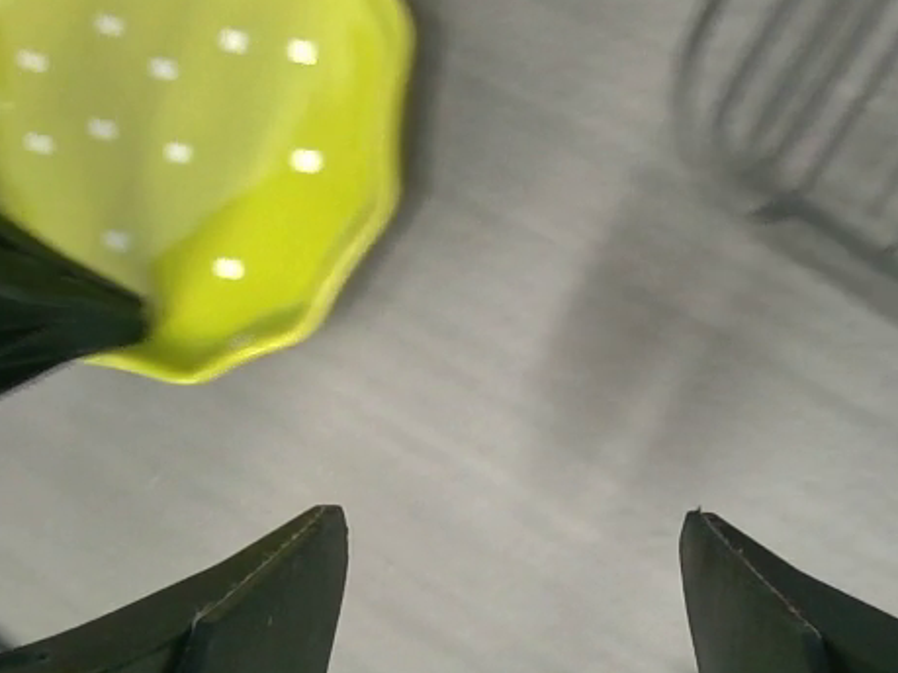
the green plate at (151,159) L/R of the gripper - Left.
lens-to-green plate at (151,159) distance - 0.277 metres.
